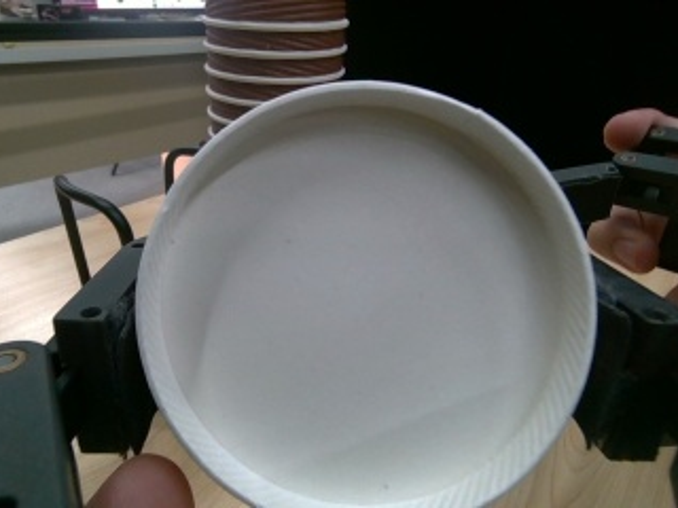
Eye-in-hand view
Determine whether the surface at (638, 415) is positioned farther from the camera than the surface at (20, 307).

no

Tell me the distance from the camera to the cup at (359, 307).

Estimated at 8.2 cm.

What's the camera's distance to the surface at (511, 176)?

Approximately 8.1 cm.

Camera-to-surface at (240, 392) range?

The surface at (240, 392) sits about 7.9 cm away.

